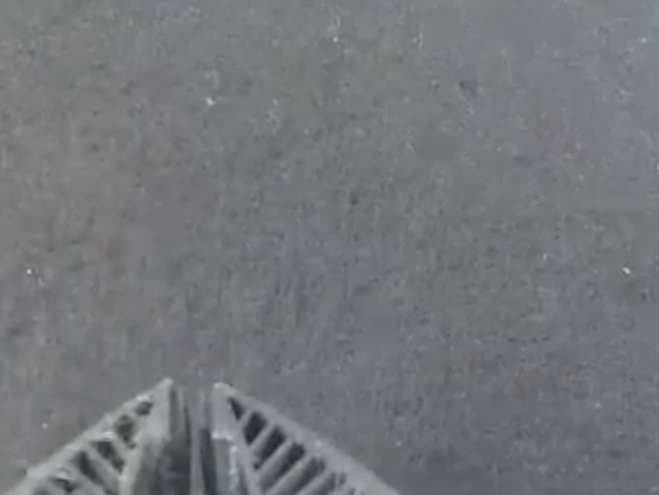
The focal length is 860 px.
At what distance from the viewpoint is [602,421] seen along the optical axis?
0.206 m

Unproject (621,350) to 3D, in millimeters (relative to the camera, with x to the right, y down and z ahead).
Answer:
(72, 26, 216)

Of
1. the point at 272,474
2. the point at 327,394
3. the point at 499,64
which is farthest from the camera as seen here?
the point at 499,64

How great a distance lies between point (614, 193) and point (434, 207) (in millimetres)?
49

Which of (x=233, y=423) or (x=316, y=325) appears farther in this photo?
(x=316, y=325)

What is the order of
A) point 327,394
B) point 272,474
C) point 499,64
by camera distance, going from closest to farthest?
point 272,474
point 327,394
point 499,64

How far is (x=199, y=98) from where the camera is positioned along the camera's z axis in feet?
0.821

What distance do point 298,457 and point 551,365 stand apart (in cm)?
11.2

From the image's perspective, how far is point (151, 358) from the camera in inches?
8.15

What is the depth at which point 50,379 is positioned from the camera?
20.3cm

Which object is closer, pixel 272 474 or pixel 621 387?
pixel 272 474

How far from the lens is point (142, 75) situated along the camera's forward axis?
254 mm

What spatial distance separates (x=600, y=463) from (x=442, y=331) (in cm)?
4.8

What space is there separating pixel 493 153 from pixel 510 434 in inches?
3.24

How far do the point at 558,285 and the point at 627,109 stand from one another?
0.064 metres

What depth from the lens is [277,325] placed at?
214 mm

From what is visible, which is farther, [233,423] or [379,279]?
[379,279]

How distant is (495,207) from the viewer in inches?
9.31

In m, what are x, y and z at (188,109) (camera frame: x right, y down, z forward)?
(-0.040, -0.039, 0.248)

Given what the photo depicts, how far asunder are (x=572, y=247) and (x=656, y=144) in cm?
4.5

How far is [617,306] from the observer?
22.3 cm

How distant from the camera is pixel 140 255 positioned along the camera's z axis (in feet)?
0.728

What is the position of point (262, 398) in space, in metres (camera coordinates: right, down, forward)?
(-0.016, 0.036, 0.203)
